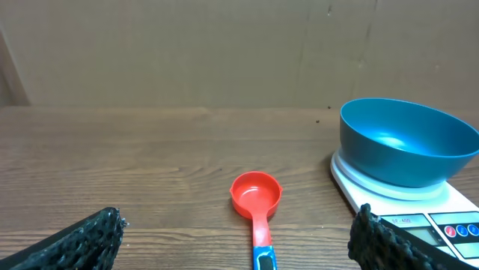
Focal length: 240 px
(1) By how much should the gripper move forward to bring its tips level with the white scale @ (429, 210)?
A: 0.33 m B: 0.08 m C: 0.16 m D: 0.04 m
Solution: C
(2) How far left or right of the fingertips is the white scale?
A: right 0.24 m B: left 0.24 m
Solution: A
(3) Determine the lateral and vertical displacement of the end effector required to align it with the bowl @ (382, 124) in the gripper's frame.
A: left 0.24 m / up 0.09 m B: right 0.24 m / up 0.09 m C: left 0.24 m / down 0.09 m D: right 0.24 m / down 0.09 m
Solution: D
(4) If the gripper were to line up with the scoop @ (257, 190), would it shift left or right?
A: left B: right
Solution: B
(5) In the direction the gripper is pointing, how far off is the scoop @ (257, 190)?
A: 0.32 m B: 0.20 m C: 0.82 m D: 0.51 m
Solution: B
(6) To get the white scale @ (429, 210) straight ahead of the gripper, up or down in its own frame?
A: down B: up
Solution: A
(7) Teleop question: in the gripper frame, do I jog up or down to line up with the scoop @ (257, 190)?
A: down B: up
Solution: A
